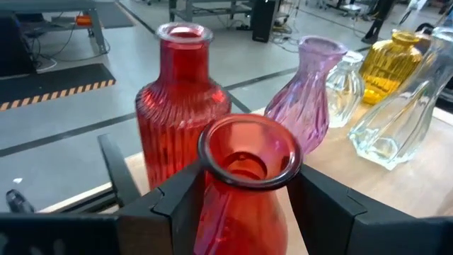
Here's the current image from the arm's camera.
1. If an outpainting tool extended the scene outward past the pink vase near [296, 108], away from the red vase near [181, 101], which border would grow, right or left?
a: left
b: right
b: right
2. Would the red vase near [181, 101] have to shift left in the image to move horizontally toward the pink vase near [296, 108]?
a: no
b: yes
a: no
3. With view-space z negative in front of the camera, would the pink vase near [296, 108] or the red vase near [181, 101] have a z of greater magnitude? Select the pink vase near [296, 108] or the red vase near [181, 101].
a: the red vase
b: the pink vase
b: the pink vase
